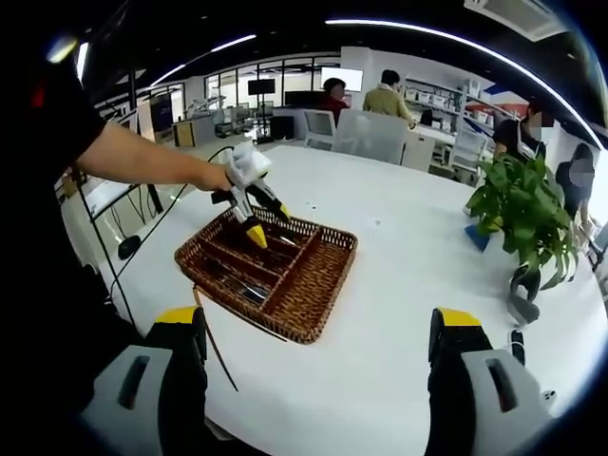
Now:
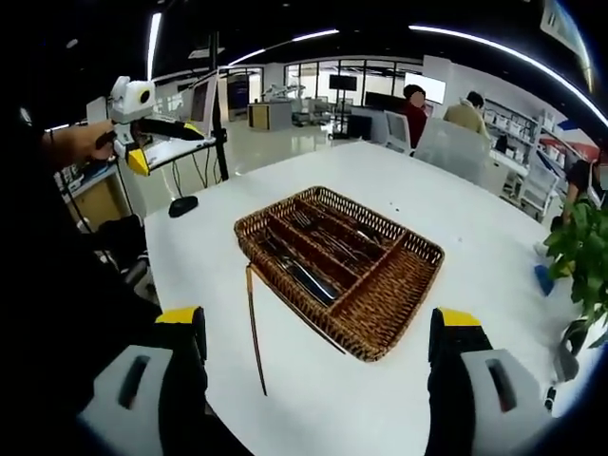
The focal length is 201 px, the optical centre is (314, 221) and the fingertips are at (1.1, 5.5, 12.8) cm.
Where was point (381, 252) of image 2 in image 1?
[297, 250]
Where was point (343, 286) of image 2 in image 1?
[271, 286]
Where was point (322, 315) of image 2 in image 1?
[257, 314]
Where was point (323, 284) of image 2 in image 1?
[256, 288]
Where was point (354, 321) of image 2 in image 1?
[287, 313]
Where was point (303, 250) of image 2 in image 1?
[234, 263]
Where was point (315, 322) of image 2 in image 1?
[256, 320]
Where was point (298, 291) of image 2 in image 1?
[234, 298]
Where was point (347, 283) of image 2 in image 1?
[273, 283]
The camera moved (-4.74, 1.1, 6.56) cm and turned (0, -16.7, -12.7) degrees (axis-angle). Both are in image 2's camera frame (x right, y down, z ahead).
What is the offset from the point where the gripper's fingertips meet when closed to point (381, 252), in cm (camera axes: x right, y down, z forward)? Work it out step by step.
In image 1: (297, 250)
Lens distortion: too large to triangulate
Depth ≈ 35.1 cm
Right of the camera ≈ 12.3 cm
Down from the camera ≈ 5.7 cm
From the fingertips = (right, down, depth) - fingertips = (12.3, 5.7, 35.1) - (1.1, 5.5, 12.8) = (11.2, 0.2, 22.3) cm
Would closing now pinch that exact spot? no
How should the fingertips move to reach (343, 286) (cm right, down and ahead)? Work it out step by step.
In image 1: (271, 286)
Lens distortion: too large to triangulate
Depth ≈ 32.6 cm
Right of the camera ≈ 4.9 cm
Down from the camera ≈ 11.1 cm
From the fingertips = (right, down, depth) - fingertips = (4.9, 11.1, 32.6) - (1.1, 5.5, 12.8) = (3.8, 5.6, 19.8) cm
Would closing now pinch that exact spot? no
